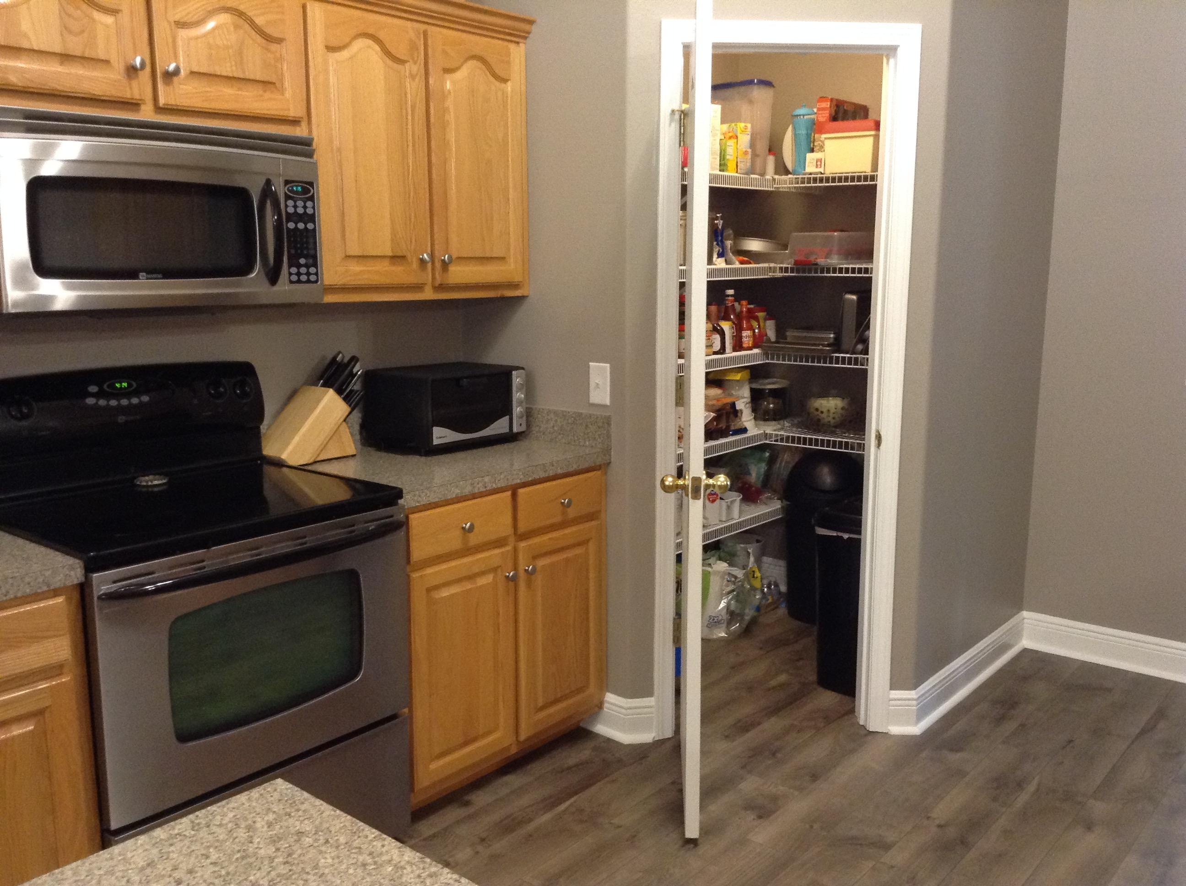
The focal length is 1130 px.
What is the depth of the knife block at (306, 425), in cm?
311.7
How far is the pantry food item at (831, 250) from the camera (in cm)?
440.0
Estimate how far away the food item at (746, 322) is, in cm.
441.0
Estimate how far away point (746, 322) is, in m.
4.38
